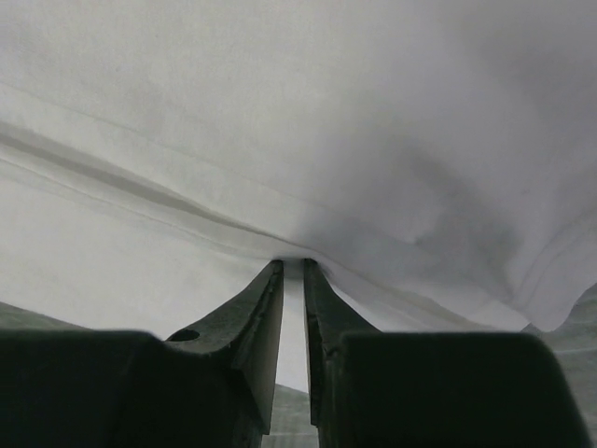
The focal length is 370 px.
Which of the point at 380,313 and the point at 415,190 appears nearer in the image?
the point at 415,190

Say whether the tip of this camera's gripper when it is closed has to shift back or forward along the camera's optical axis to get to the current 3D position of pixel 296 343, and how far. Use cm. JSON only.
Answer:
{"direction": "forward", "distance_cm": 4.4}

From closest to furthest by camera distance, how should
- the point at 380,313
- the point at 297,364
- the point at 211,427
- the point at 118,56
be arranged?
the point at 211,427
the point at 118,56
the point at 380,313
the point at 297,364

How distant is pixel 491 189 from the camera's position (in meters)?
0.12

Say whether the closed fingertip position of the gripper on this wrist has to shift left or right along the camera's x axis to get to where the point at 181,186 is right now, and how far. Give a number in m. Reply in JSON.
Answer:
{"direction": "left", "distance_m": 0.038}

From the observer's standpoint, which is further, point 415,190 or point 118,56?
point 415,190

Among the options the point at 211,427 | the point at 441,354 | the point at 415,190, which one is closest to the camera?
the point at 441,354

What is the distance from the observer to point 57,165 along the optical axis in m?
0.12

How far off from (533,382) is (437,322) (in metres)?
0.15

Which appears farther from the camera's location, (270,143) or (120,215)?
(120,215)

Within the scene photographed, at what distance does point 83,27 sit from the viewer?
92 mm

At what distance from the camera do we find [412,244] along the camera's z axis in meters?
0.13

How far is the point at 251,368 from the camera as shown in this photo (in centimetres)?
7.6

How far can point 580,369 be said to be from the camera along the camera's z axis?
18.7cm

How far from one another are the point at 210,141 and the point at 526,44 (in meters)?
0.09

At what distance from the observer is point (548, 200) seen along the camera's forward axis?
11.7 cm

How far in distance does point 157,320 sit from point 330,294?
119mm

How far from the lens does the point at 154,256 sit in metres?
0.15

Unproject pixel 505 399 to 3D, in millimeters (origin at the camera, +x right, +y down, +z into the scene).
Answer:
(17, 15, 30)

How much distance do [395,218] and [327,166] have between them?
0.03 meters

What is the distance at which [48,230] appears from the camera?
14.9 centimetres

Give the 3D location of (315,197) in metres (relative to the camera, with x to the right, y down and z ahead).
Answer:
(0.003, -0.008, 0.124)

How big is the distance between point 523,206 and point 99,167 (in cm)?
14.3

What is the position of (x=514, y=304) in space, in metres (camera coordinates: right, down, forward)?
(0.089, 0.035, 0.156)

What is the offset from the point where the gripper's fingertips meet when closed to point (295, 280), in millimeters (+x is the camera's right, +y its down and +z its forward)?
(1, 6, 7)

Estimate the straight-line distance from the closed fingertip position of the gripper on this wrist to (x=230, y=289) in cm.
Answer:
3.5

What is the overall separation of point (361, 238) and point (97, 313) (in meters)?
0.14
